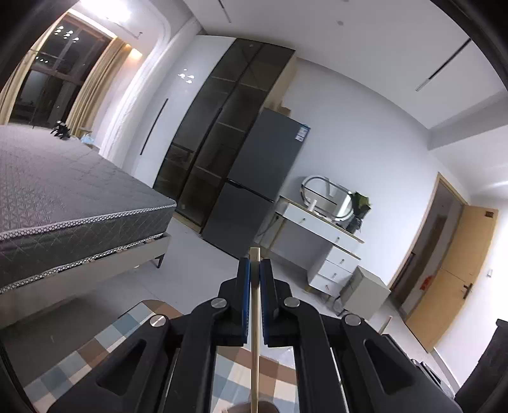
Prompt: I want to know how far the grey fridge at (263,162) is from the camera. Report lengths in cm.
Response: 167.2

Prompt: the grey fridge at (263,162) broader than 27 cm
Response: Yes.

